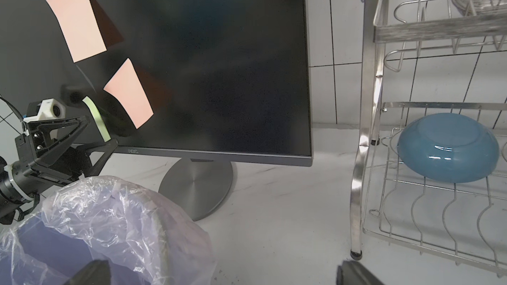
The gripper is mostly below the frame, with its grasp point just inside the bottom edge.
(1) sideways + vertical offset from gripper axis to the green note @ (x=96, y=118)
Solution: Left by 22.9 cm; down by 7.2 cm
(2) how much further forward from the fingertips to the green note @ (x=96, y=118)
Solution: 32.5 cm
